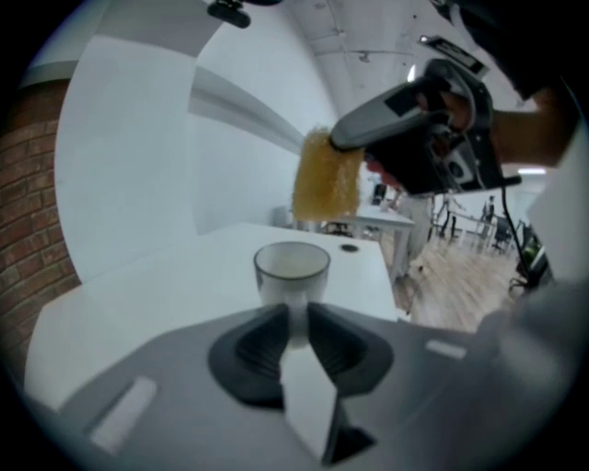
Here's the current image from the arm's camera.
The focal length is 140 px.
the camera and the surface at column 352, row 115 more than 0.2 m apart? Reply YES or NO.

NO

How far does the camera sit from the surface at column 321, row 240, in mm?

433 mm

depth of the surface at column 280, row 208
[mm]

1348 mm

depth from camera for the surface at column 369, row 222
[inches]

35.8 in

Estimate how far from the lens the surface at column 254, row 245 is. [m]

0.400 m

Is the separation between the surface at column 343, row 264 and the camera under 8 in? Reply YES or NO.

NO

